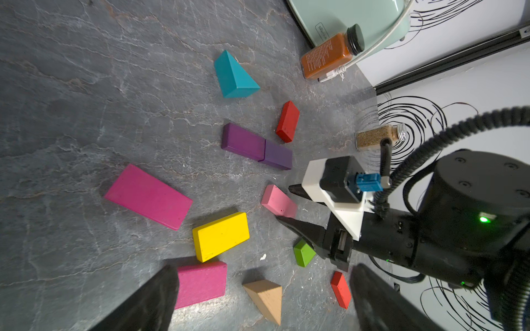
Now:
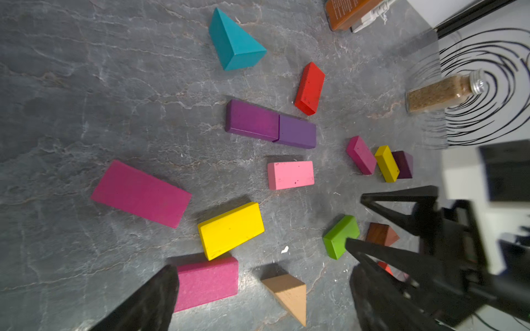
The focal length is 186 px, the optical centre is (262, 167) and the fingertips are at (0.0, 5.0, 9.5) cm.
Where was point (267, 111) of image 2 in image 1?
[256, 135]
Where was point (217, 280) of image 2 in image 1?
[208, 281]
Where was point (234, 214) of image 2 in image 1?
[226, 221]
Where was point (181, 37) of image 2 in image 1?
[191, 66]
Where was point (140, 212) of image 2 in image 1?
[147, 213]
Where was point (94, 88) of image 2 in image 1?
[114, 97]
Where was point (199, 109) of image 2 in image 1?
[201, 127]
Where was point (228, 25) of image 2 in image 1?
[233, 63]
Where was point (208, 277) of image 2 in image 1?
[201, 278]
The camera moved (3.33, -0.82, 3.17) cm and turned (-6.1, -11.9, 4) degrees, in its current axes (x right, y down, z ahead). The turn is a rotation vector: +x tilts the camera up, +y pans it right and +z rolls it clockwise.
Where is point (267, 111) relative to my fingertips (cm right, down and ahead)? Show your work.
Match in image 1: (256, 135)
Lens distortion: small
With the camera's turn undone = (256, 135) rotated by (6.1, 11.9, -4) degrees = (292, 113)
Parallax in x = 292 - 267 = 25 px
Pixels from centre = 292 - 262 = 30 px
Depth = (focal length * move right - pixels from centre * move ahead) / parallax = (186 * 3.33 - 30 * 3.17) / 25 = (619.38 - 95.1) / 25 = 524.28 / 25 = 21.0 cm
Right of the camera: about 0.5 cm
Down from the camera: about -6.0 cm
From the fingertips = (right, down, depth) - fingertips = (0.5, -6.0, 21.0) - (0.0, 5.0, 9.5) = (0.5, -11.0, 11.5) cm
Between the fingers? no
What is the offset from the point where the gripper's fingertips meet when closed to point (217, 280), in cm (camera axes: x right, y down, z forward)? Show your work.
Match in image 1: (208, 281)
Lens distortion: small
With the camera's turn undone = (208, 281) rotated by (6.1, 11.9, -4) degrees = (257, 254)
Parallax in x = 257 - 217 = 40 px
Pixels from centre = 257 - 262 = -5 px
Depth = (focal length * move right - pixels from centre * move ahead) / parallax = (186 * 3.33 - (-5) * 3.17) / 40 = (619.38 - (-15.85)) / 40 = 635.23 / 40 = 15.9 cm
Right of the camera: about -3.9 cm
Down from the camera: about 9.1 cm
From the fingertips = (right, down, depth) - fingertips = (-3.9, 9.1, 15.9) - (0.0, 5.0, 9.5) = (-3.9, 4.1, 6.4) cm
Between the fingers? no
